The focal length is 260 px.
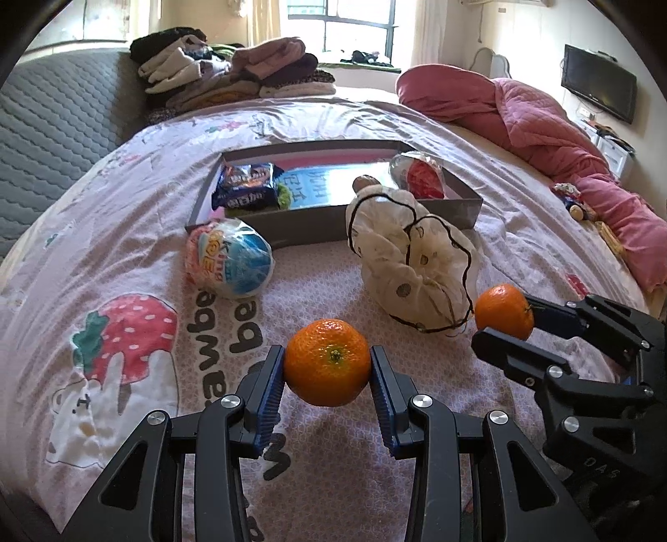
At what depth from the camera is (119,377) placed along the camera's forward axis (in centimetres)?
12.6

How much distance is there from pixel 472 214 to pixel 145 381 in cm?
33.4

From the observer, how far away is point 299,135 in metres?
0.466

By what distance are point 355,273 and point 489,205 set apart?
0.821ft

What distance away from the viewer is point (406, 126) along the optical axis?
56.4cm

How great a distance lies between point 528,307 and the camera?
109 millimetres

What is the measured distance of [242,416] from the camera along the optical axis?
0.248ft

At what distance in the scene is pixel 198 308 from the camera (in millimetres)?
173

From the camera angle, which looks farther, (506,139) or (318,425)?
(506,139)

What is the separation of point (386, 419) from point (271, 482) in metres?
0.078

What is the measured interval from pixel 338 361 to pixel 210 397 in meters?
0.088

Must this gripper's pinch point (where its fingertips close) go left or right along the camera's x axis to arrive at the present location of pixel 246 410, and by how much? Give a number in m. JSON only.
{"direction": "left", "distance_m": 0.027}

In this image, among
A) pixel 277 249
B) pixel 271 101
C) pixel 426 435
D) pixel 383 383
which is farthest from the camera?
pixel 271 101

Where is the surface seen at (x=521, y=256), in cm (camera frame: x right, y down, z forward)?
(21.3, -3.3, 22.6)

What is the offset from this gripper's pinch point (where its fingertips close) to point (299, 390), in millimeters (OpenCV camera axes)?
(-12, 10, -28)

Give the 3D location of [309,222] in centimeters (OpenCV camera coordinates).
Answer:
(-1.7, -5.4, 21.4)

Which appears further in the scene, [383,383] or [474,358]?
[474,358]

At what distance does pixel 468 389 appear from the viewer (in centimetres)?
13.7

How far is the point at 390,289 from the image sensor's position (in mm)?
151

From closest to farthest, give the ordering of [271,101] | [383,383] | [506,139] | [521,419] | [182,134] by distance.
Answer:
[383,383] → [521,419] → [182,134] → [506,139] → [271,101]

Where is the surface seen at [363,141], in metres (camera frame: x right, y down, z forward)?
(0.057, -0.241, 0.381)

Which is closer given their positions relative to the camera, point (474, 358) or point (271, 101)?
point (474, 358)

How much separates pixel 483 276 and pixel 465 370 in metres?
0.097

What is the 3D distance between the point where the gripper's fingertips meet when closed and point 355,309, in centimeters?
5.2

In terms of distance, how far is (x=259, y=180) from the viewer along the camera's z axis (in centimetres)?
22.5

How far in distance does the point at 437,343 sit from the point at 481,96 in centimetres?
95.6

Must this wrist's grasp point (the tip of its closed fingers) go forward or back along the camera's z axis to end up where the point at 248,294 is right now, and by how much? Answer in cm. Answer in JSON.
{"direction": "forward", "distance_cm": 3.8}
